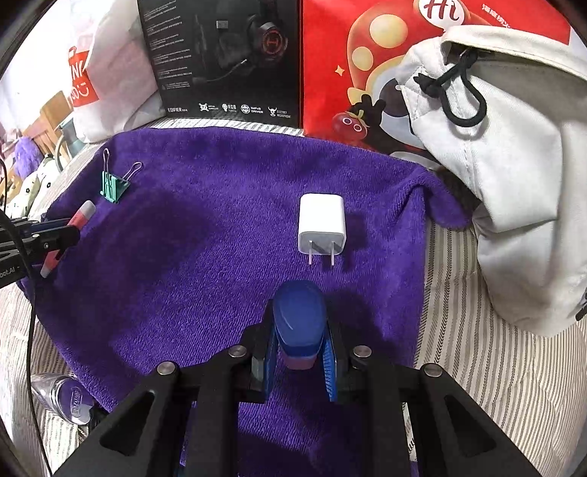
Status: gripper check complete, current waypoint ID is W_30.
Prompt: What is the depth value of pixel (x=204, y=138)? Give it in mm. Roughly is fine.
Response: 179 millimetres.

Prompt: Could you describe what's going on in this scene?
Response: A gripper with black arms and blue fingertips is holding a small object with a rounded blue top above a purple cloth. A few small items lie on the cloth, and it rests on a striped fabric surface. Boxes, a bag and some pale grey fabric with a black cord surround it.

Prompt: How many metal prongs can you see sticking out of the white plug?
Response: There are two prongs.

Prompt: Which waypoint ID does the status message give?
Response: The waypoint ID is W_30.

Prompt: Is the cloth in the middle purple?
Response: Yes, it's purple.

